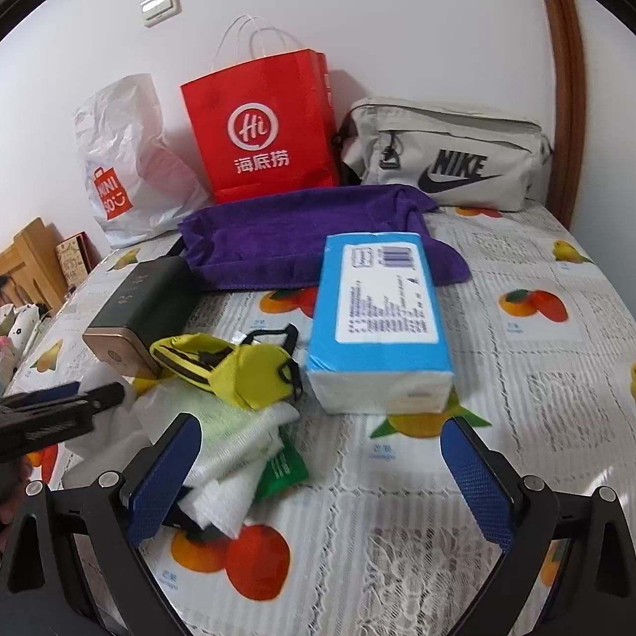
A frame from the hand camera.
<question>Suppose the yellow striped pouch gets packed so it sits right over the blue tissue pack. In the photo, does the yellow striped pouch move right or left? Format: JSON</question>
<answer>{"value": "right"}</answer>
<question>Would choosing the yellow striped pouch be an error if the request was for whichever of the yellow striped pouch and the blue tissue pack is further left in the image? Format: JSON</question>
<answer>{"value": "no"}</answer>
